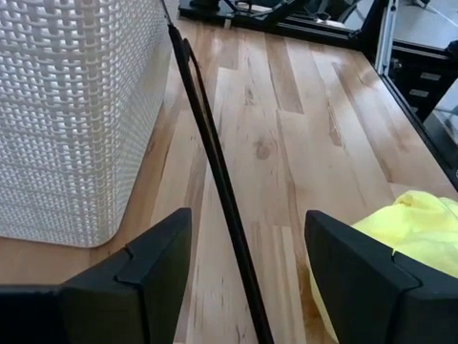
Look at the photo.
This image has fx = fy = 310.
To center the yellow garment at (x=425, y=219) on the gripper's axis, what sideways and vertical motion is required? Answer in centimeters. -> 17.3 cm right, then 7.6 cm down
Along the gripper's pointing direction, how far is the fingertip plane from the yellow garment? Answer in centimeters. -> 14.9 cm
